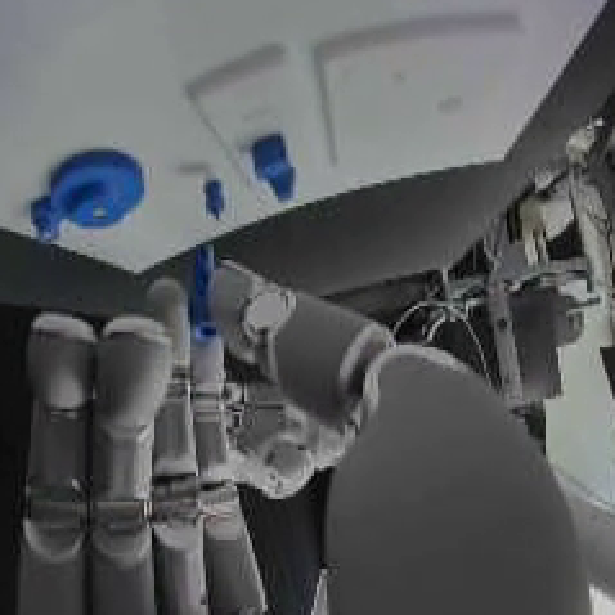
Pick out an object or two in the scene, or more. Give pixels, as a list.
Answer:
- small blue peg (204, 289)

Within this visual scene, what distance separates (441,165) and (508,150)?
0.07 meters

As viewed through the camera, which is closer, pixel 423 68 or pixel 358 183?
pixel 423 68

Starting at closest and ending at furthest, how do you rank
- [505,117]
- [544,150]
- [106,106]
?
[106,106], [505,117], [544,150]

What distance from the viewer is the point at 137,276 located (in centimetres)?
39.1

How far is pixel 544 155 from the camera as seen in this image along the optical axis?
1.006 feet

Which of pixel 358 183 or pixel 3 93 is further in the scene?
pixel 358 183

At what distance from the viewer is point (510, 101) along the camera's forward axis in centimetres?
22.6

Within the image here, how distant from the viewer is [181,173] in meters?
0.24

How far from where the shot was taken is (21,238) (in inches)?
8.80

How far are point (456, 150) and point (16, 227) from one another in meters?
0.35

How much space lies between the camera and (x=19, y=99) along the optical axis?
124 millimetres

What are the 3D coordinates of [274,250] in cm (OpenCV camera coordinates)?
(-4.2, -5.9, 44.9)

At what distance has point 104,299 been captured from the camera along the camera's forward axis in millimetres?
419

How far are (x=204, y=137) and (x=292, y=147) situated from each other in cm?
6.2

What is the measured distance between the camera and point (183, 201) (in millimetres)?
272

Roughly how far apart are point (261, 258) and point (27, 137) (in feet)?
1.08

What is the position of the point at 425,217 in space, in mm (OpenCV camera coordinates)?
(151, -97, 440)
